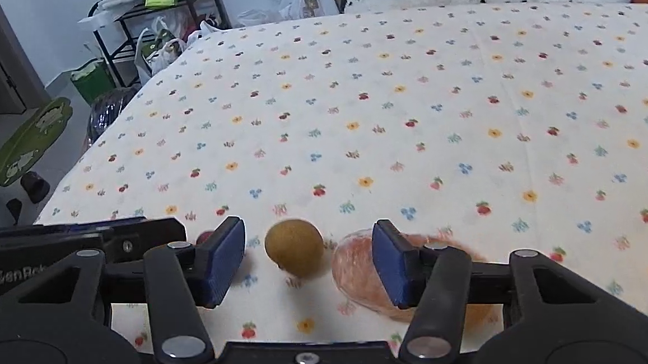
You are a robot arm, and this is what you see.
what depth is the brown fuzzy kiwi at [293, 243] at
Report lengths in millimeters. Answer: about 181 mm
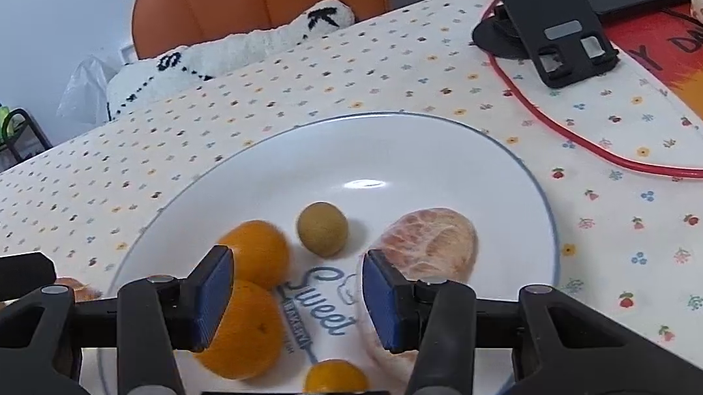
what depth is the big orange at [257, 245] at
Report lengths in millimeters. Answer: about 217 mm
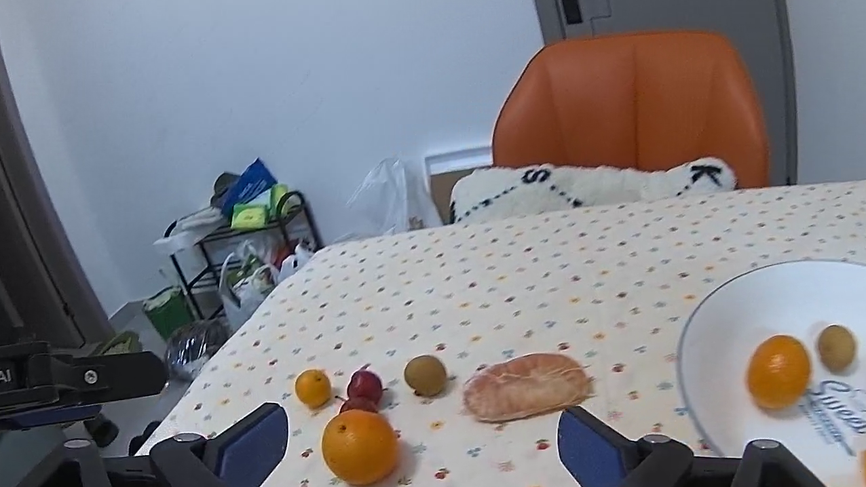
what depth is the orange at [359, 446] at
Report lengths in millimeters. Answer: about 254 mm
